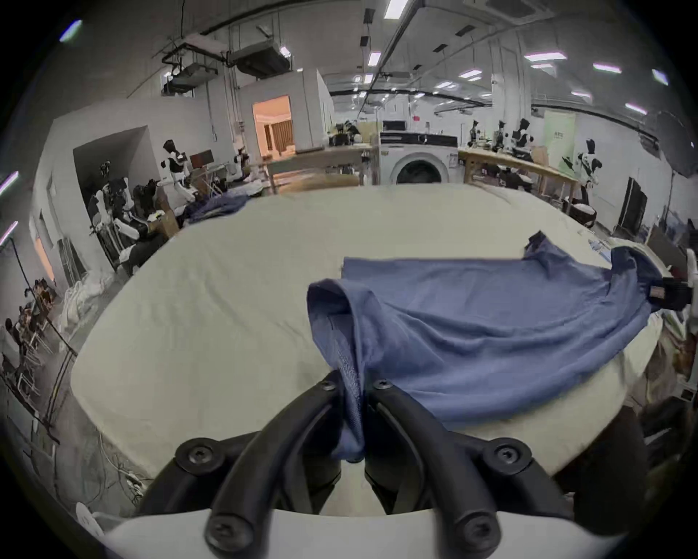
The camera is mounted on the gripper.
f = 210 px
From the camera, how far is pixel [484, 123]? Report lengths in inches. 169.9
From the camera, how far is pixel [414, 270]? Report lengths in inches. 14.1
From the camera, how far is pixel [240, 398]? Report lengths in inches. 8.3
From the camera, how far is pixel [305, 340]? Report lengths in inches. 11.0
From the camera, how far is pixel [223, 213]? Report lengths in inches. 31.2
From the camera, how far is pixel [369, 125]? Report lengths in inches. 227.9
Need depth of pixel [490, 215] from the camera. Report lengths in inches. 23.4
